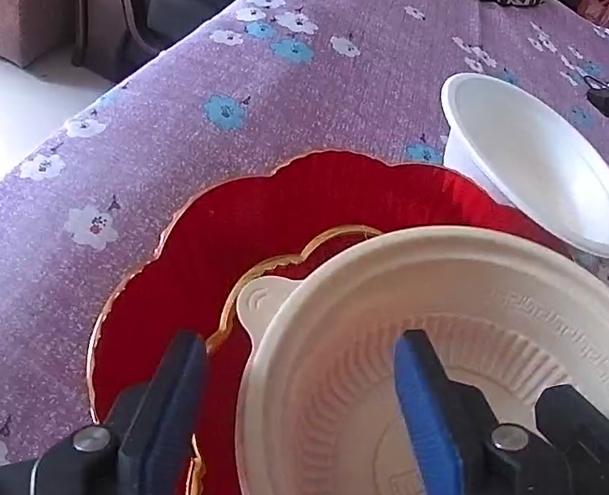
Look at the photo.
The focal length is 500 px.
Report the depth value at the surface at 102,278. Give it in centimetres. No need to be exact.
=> about 17 centimetres
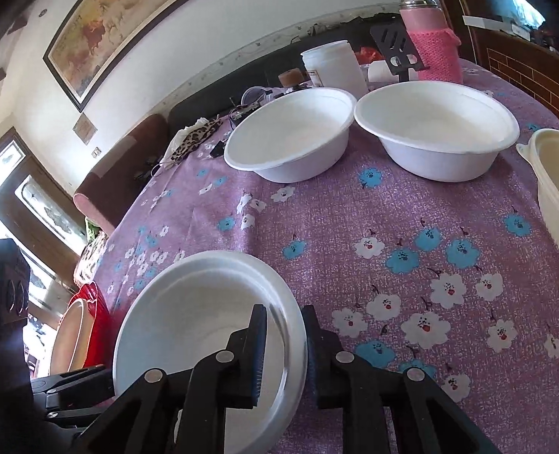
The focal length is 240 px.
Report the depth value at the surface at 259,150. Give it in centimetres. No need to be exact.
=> about 27 centimetres
